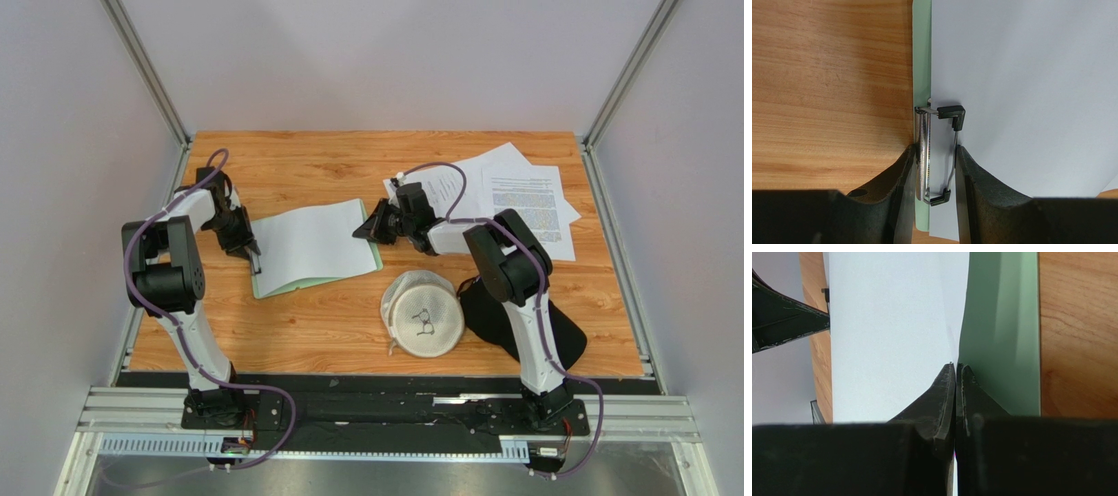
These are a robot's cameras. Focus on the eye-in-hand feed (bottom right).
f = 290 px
**Where along the depth axis is the green board at x=1003, y=313, counting from the camera? In mm, please. A rough figure will do.**
Maybe 125 mm.

**Before grasping the green board at x=1003, y=313, does the gripper need to go left? True or false?**
false

